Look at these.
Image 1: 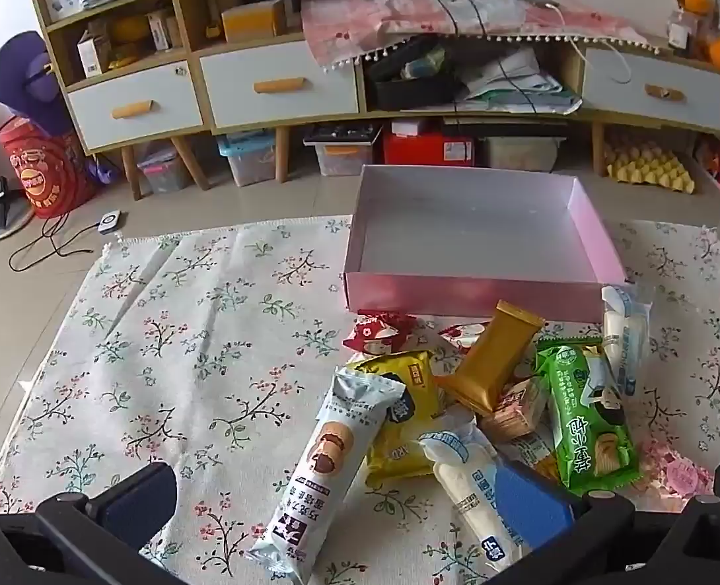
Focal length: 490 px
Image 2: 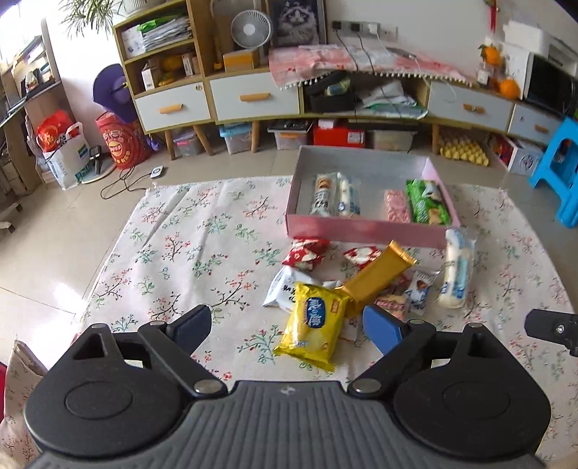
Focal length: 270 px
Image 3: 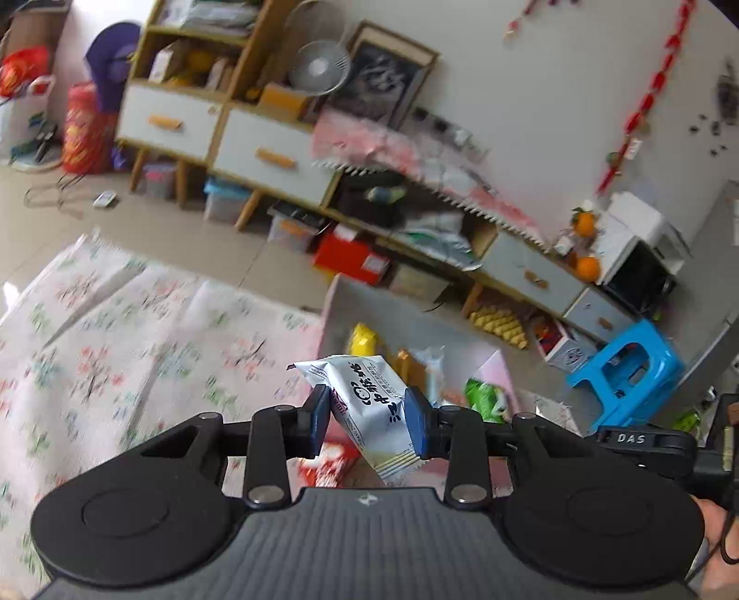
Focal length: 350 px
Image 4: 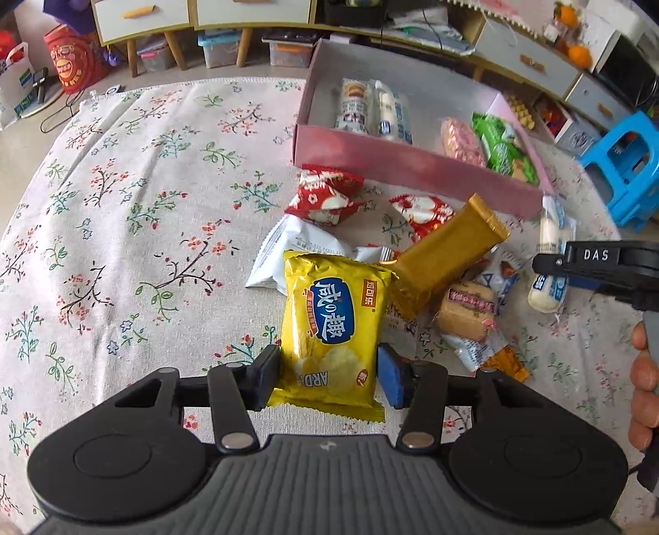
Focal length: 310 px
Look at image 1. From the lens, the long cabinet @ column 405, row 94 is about 108 centimeters away.
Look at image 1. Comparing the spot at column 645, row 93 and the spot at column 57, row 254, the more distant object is the spot at column 57, row 254.
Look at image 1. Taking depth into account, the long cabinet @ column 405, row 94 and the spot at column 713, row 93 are 84 centimeters apart.
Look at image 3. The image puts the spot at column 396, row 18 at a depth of 84 centimeters.
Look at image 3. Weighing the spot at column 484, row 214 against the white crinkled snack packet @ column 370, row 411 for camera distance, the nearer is the white crinkled snack packet @ column 370, row 411.
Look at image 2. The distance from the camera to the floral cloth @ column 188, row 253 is 38 centimeters.
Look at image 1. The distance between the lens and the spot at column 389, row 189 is 55 centimeters.
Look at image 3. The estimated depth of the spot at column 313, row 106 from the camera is 93 centimeters.
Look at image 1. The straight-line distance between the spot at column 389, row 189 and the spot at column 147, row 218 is 93 centimeters.
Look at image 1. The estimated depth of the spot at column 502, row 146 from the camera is 119 centimeters.
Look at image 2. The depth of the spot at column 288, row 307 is 30 centimeters.
